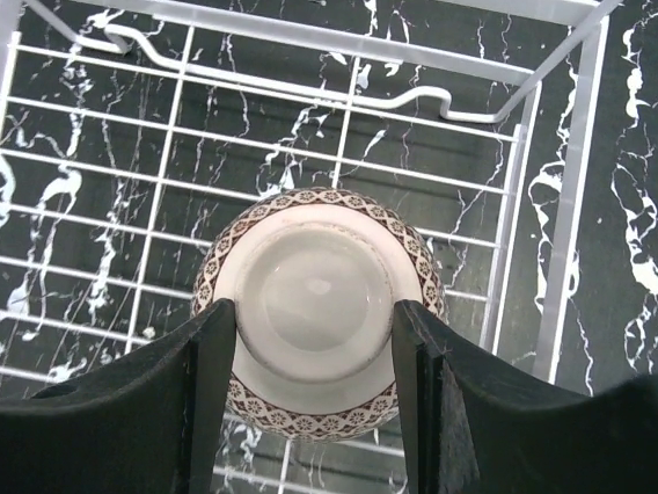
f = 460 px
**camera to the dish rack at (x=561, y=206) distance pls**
16 cm

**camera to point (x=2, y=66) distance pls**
23 cm

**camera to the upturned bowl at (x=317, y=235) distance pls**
16 cm

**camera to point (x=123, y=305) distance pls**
27 cm

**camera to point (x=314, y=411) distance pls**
16 cm

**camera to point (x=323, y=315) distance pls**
15 cm

